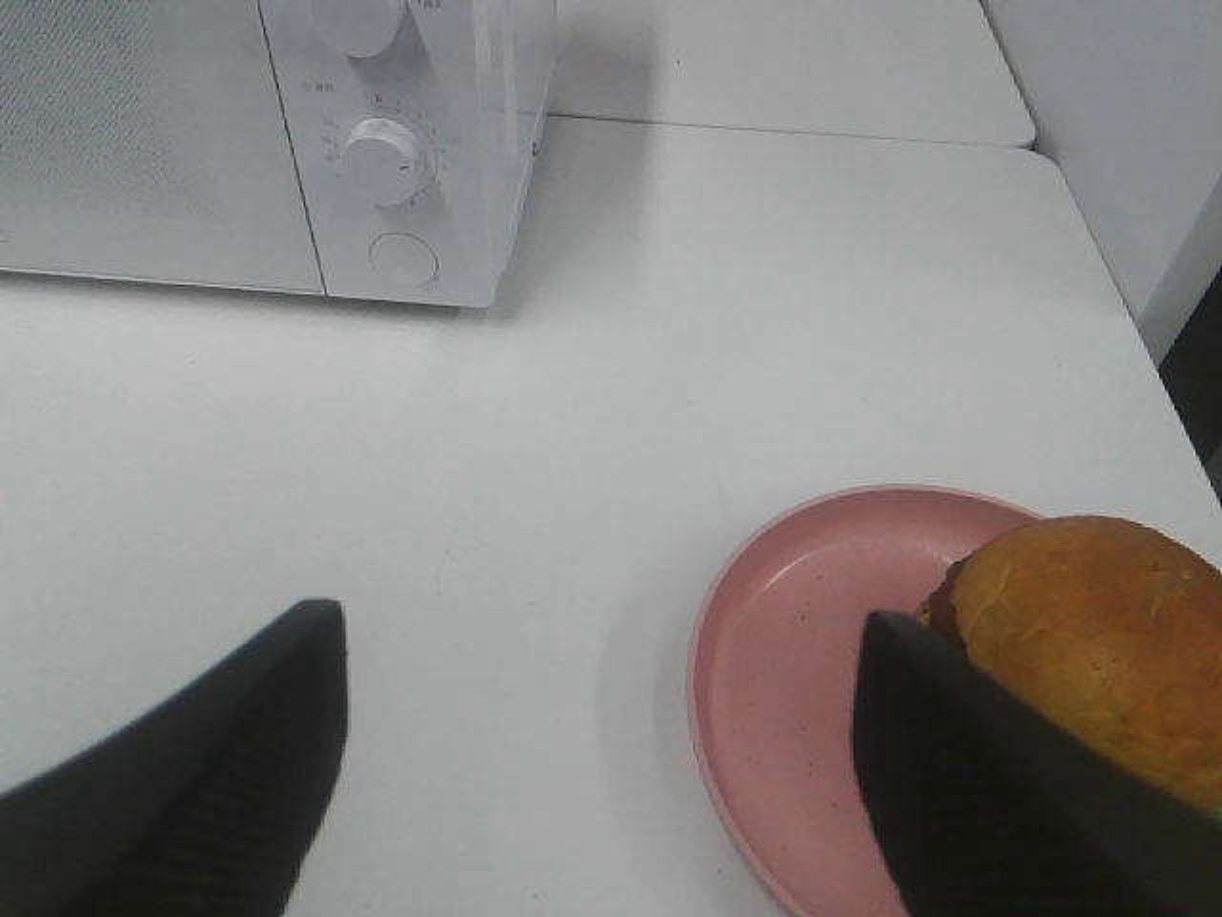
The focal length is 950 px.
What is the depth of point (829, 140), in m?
0.688
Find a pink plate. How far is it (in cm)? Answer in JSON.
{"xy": [783, 616], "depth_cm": 40.0}
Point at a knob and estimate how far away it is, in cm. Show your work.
Pixel: (384, 161)
Opposite edges: (356, 192), (414, 134)
Apparent span = √((414 - 356)² + (192 - 134)²) = 82 px
True span ≈ 3.9 cm
Depth = focal length × true span / apparent span = 950 × 3.9 / 82 = 45.2 cm
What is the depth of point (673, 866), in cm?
33.9
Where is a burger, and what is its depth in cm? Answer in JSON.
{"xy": [1089, 612], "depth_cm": 30.8}
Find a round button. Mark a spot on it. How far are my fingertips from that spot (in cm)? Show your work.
Where the fingertips would meet: at (613, 672), depth ≈ 12.0 cm
Round button: at (401, 256), depth ≈ 50.2 cm
Ahead = object depth - fingertip depth = 50.2 - 12.0 = 38.2 cm
Right of the fingertips ≈ -11.0 cm
Down from the fingertips ≈ -11.9 cm
Total distance = √(ahead² + right² + down²) = √(38.2² + (-11.0)² + (-11.9)²) = 41.5 cm
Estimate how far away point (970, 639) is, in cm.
32.5
